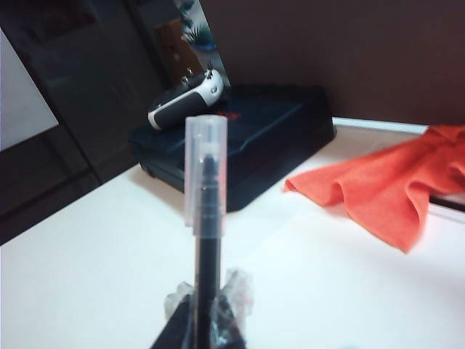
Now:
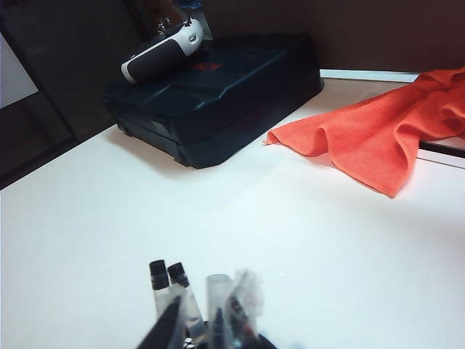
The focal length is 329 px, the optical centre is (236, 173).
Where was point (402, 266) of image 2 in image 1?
[417, 322]
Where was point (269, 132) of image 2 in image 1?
[287, 180]
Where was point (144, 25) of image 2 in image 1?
[161, 60]
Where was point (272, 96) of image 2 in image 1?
[289, 145]
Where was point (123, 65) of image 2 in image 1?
[149, 113]
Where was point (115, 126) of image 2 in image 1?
[139, 166]
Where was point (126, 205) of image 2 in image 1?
[152, 248]
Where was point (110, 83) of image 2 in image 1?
[135, 128]
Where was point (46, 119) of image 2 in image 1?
[65, 150]
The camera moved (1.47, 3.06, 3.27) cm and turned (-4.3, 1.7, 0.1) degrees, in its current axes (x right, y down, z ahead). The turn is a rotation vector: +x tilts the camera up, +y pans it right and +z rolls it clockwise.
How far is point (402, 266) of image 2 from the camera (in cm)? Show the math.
In image 1: (417, 322)
Lens distortion: small
With the camera's turn undone = (417, 322) rotated by (4.3, -1.7, -0.1) degrees = (400, 291)
Disparity in y = 291 - 266 = 25 px
Pixels from centre = 291 - 173 = 118 px
Depth = (focal length * move down - pixels from centre * move ahead) / disparity = (329 * 3.06 - 118 * 3.27) / 25 = (1006.74 - 385.86) / 25 = 620.88 / 25 = 24.8 cm
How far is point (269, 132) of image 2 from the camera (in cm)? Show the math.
In image 1: (287, 180)
Lens distortion: small
With the camera's turn undone = (287, 180) rotated by (4.3, -1.7, -0.1) degrees = (277, 155)
Disparity in y = 155 - 132 = 23 px
Pixels from centre = 155 - 173 = -18 px
Depth = (focal length * move down - pixels from centre * move ahead) / disparity = (329 * 3.06 - (-18) * 3.27) / 23 = (1006.74 - (-58.86)) / 23 = 1065.6 / 23 = 46.3 cm
